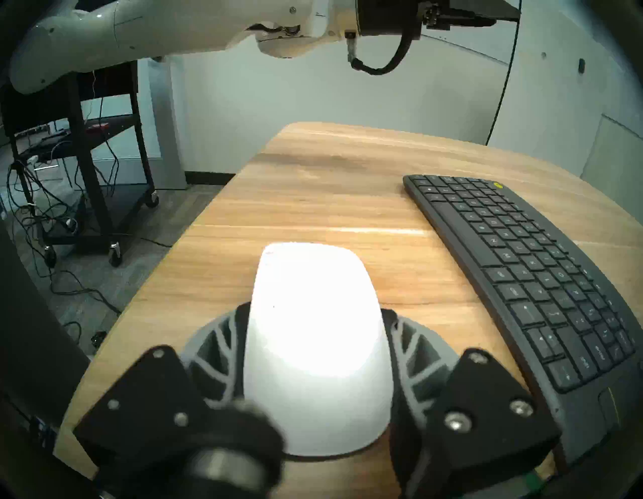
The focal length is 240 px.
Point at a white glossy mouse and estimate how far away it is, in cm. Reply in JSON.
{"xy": [318, 356], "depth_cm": 8.5}
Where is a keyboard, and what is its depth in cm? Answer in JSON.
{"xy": [510, 250], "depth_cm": 16.3}
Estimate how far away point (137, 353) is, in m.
0.096
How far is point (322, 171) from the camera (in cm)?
29.7
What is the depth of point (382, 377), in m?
0.085
